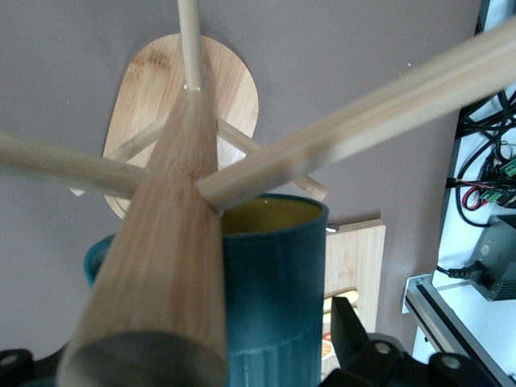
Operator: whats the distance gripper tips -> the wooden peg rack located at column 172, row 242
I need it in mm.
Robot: Around 118 mm.
